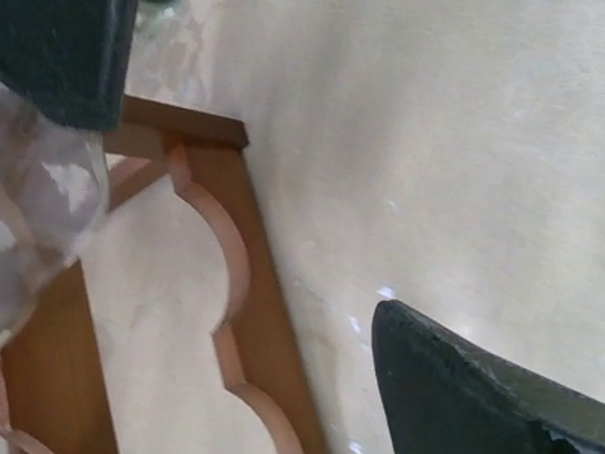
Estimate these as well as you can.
From this vantage point, how far off is the spot at (240,181)? Answer: 32.9 cm
Identify whichever of the spot at (506,90) and the spot at (338,143) lies farther from the camera. Answer: the spot at (338,143)
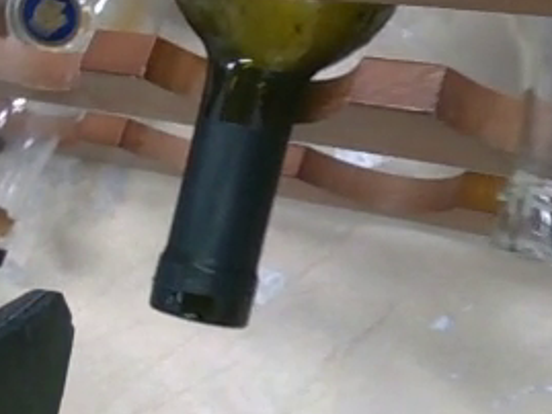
From this vantage point, how far off is the spot at (50,322)? Answer: 14.4 cm
Identify whichever of the spot at (81,128) and the spot at (544,406) lies farther from the camera. Answer: the spot at (81,128)
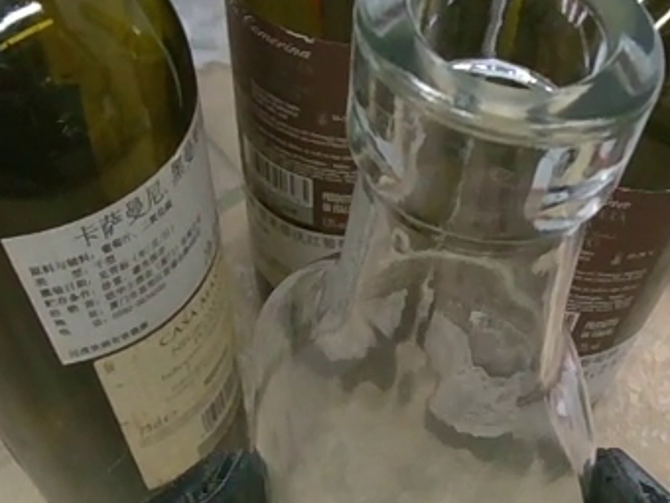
From this vantage point, how far off is the spot at (404,8)? Answer: 9.1 cm
Identify whichever of the spot at (176,245) and the spot at (464,338) lies farther from the camera. Answer: the spot at (176,245)
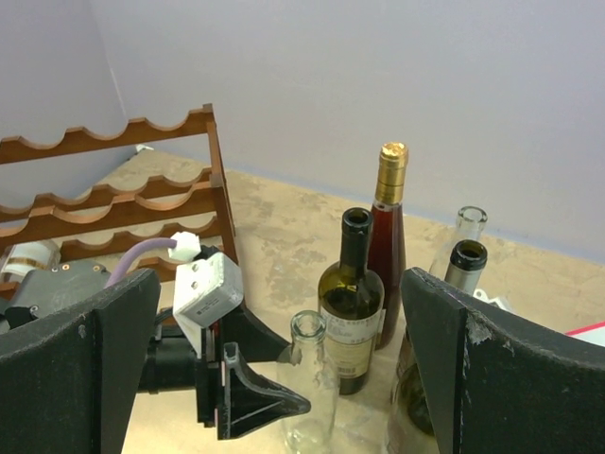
From this vantage point, how far off is the spot at (308,79)? Answer: 77.4 cm
Identify whichever of the spot at (377,66) and the spot at (484,35) lies farther from the camera. Answer: the spot at (377,66)
